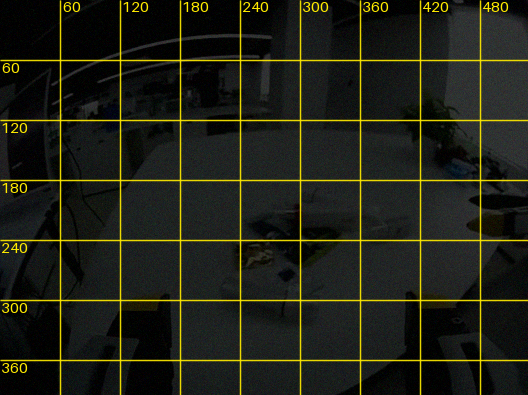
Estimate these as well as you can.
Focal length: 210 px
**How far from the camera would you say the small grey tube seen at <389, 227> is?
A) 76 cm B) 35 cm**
B

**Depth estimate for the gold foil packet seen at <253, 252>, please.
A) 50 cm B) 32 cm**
B

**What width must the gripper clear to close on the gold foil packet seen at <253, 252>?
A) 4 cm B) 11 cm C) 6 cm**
C

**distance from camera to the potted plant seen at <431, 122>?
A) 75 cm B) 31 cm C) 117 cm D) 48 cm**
A

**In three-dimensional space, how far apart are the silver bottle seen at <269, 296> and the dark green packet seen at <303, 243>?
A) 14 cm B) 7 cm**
A

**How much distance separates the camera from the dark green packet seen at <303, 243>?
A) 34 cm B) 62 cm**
A

